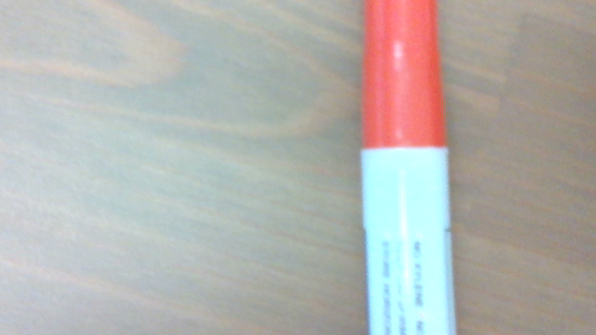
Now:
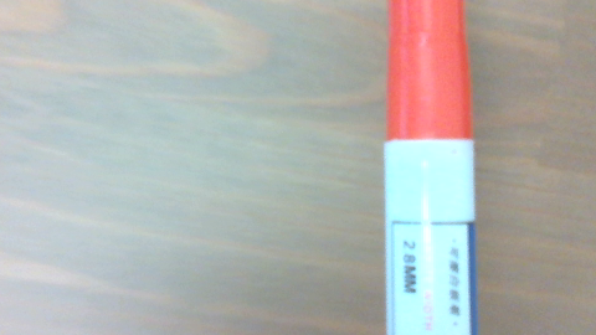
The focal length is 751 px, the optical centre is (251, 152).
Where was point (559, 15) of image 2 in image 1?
[500, 70]
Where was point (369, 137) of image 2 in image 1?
[282, 176]
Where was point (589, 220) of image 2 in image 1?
[516, 301]
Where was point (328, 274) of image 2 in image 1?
[217, 332]
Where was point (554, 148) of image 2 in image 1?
[484, 214]
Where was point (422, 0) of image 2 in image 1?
moved
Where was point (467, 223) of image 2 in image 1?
moved
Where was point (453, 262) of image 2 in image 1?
moved
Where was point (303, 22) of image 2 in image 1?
[223, 39]
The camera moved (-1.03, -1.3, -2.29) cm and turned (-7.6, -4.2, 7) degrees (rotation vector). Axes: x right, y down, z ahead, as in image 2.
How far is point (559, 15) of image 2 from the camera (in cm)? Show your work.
Same point in image 1: (500, 70)
Lens distortion: small
Without the rotation = (500, 70) rotated by (7.6, 4.2, -7) degrees = (551, -72)
Parallax in y = -72 - 15 = -87 px
Pixels from centre = -72 - 152 = -224 px
Depth = (focal length * move down - pixels from centre * move ahead) / parallax = (751 * (-1.3) - (-224) * (-2.29)) / (-87) = (-976.3 - 512.96) / (-87) = -1489.26 / (-87) = 17.1 cm
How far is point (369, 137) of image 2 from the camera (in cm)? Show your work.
Same point in image 1: (282, 176)
Lens distortion: small
Without the rotation = (282, 176) rotated by (7.6, 4.2, -7) degrees = (334, 69)
Parallax in y = 69 - 137 = -68 px
Pixels from centre = 69 - 152 = -83 px
Depth = (focal length * move down - pixels from centre * move ahead) / parallax = (751 * (-1.3) - (-83) * (-2.29)) / (-68) = (-976.3 - 190.07) / (-68) = -1166.37 / (-68) = 17.2 cm
